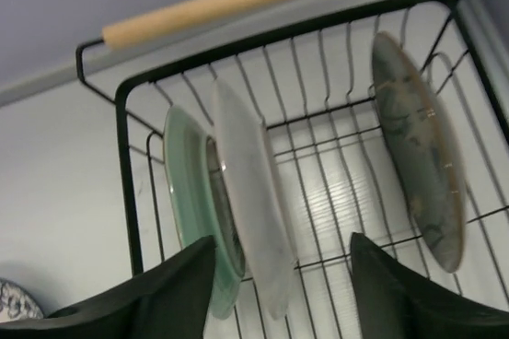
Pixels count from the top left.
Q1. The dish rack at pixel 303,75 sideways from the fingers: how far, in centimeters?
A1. right: 1.7 centimeters

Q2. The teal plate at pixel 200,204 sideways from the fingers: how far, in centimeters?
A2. left: 6.2 centimeters

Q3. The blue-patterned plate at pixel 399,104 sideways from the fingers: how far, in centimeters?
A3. right: 9.5 centimeters

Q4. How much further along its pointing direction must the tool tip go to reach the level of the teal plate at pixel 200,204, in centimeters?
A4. 8.1 centimeters

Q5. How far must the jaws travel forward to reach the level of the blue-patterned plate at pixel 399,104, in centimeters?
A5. 17.7 centimeters

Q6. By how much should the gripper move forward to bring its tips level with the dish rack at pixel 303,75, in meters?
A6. 0.330 meters

